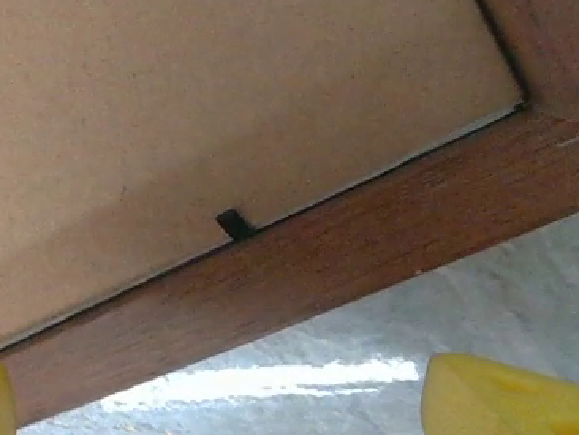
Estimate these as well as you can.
Q1. Depth reading at the spot at x=200, y=45?
A1. Close to 11.0 centimetres.

Q2. What distance is the spot at x=0, y=179 from the camera at?
A2. 12.4 centimetres from the camera.

Q3. What's the as-the-crow-flies distance from the spot at x=544, y=236 to the spot at x=0, y=179?
A3. About 10.5 centimetres.

Q4. Along the viewing direction, how far away is the spot at x=524, y=264?
A4. Estimated at 11.1 centimetres.

Q5. the depth at the spot at x=317, y=350?
A5. About 12.3 centimetres.

